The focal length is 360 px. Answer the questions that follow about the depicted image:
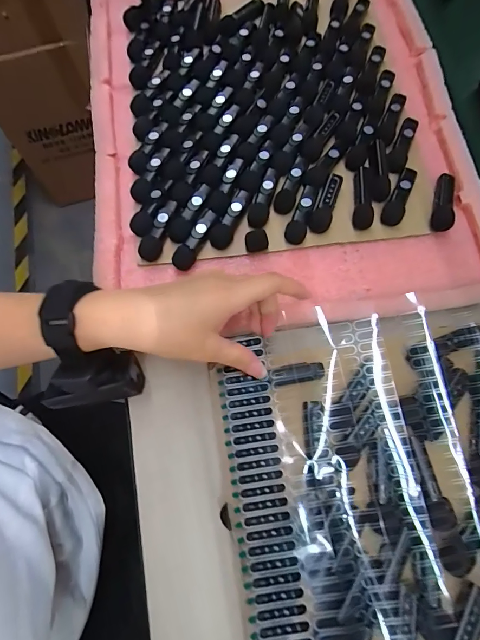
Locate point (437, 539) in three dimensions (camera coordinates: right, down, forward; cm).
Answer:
(13.4, 14.8, 24.5)

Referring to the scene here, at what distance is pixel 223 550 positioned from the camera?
27.7cm

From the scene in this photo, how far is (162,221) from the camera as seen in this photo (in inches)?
13.30

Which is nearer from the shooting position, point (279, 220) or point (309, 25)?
point (279, 220)

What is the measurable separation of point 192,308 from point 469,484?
22.8 cm

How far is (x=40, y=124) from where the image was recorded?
37.66 inches

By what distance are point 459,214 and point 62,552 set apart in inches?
18.93

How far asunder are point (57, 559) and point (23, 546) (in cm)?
8.3

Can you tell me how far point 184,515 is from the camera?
0.28 meters

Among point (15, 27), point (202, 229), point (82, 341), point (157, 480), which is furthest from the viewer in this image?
point (15, 27)

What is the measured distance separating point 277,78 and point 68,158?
0.89 metres

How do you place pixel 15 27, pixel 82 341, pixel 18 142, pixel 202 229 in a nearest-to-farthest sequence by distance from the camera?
pixel 82 341 → pixel 202 229 → pixel 15 27 → pixel 18 142

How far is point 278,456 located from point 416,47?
467mm

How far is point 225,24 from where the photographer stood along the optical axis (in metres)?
0.41

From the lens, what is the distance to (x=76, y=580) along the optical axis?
0.33 meters

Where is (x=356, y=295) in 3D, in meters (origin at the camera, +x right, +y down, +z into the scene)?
(0.107, -0.022, 0.333)

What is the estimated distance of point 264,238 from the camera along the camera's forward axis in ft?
1.12

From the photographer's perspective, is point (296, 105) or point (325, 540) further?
point (296, 105)

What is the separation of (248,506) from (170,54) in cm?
45.9

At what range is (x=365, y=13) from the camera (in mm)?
423

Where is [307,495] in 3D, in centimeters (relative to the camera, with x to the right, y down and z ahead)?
(4.8, 12.4, 25.7)

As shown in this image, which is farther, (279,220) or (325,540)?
(279,220)

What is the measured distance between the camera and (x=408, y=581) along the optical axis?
0.779 ft
